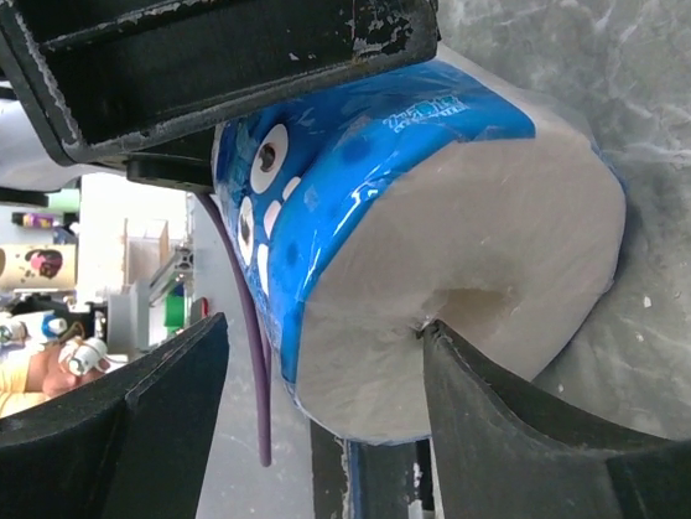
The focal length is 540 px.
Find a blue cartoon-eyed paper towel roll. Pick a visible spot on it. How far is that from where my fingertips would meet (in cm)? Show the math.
Where the fingertips would meet: at (322, 327), depth ≈ 14.9 cm
Blue cartoon-eyed paper towel roll: at (422, 197), depth ≈ 12.0 cm
Ahead = object depth - fingertip depth = 12.0 - 14.9 = -2.9 cm
Right of the fingertips ≈ 2.4 cm
Down from the fingertips ≈ -3.3 cm
Total distance = sqrt(ahead^2 + right^2 + down^2) = sqrt((-2.9)^2 + 2.4^2 + (-3.3)^2) = 5.0 cm
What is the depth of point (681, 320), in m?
0.15
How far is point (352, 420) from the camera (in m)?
0.16
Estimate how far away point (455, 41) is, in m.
0.25
